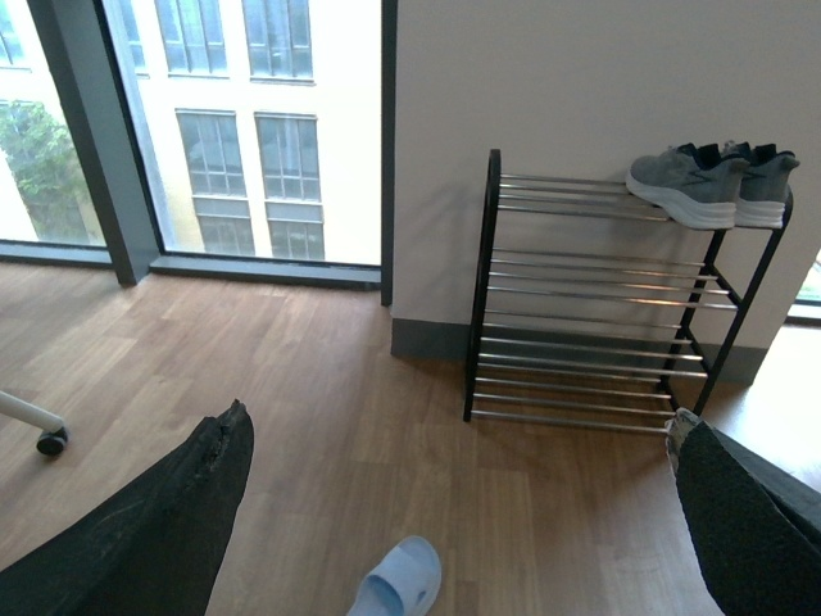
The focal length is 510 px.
the wheeled leg vs the grey sneaker located at (694, 182) nearer = grey sneaker
the grey sneaker located at (694, 182)_width (centimeters) = 17.3
spatial distance the grey sneaker located at (694, 182) to the wheeled leg located at (53, 442) (centimeters) = 122.1
